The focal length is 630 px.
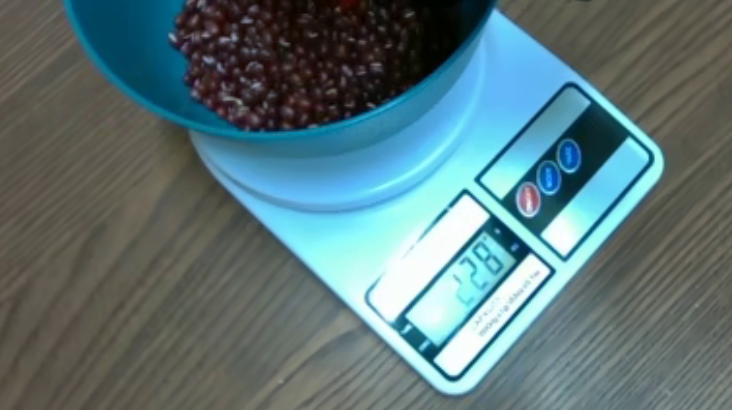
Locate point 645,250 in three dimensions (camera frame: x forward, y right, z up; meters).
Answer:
(0.280, 0.132, -0.021)

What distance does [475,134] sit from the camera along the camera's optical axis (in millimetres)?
288

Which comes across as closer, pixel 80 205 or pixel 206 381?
pixel 206 381

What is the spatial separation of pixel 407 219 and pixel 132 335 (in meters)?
0.14

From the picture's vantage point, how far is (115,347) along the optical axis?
313 mm

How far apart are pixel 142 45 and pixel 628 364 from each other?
249 millimetres

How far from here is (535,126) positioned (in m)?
0.28

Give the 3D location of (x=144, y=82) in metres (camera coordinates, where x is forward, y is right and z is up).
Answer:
(0.258, -0.083, 0.046)

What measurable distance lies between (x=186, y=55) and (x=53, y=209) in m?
0.11

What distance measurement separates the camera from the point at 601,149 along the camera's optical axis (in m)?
0.28

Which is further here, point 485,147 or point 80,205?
point 80,205

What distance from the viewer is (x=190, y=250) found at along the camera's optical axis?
32.1cm

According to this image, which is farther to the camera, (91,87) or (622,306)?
(91,87)

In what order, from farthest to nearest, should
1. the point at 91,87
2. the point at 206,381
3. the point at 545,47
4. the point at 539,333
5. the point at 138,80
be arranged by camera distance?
the point at 91,87 → the point at 545,47 → the point at 206,381 → the point at 539,333 → the point at 138,80

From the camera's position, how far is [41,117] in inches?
14.10

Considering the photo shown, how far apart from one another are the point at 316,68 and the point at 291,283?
0.10m

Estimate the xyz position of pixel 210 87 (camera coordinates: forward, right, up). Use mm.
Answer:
(286, -65, 50)

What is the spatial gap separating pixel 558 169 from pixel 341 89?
103 mm

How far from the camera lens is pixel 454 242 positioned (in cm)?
27.8

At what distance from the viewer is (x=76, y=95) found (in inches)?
14.12

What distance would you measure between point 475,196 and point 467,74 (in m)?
0.05

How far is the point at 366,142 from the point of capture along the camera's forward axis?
24.7cm

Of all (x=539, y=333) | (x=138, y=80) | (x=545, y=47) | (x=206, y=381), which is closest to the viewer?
(x=138, y=80)
